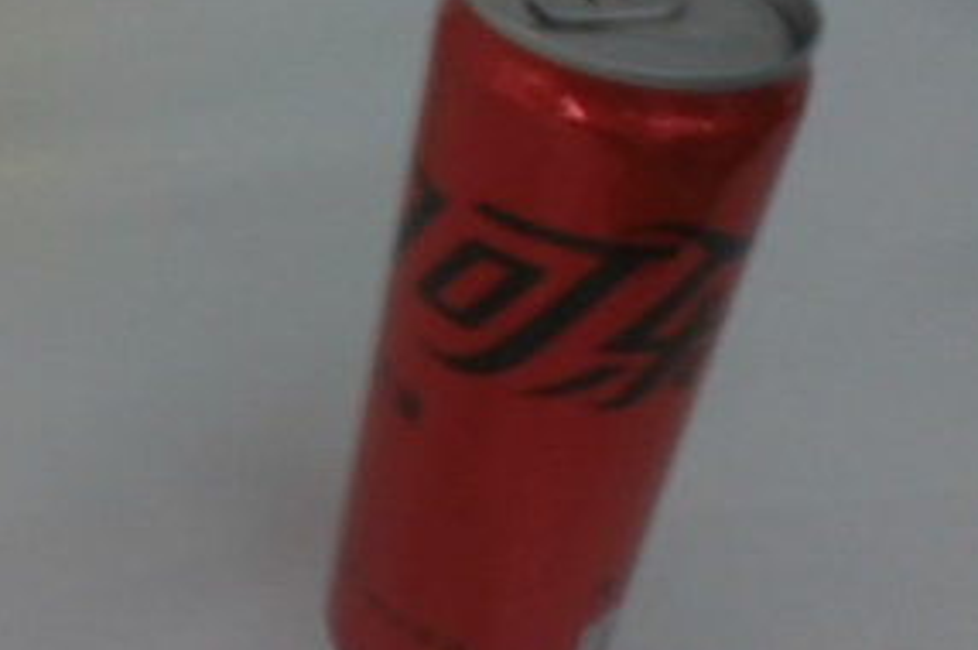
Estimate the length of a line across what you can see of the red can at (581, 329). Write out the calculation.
Real size ≈ 5.1 cm
Endpoints: (388, 291), (706, 355)
Apparent size = √((706 - 388)² + (355 - 291)²) = 324 px
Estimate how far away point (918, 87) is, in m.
0.53
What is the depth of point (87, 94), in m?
0.47
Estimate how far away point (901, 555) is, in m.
0.35
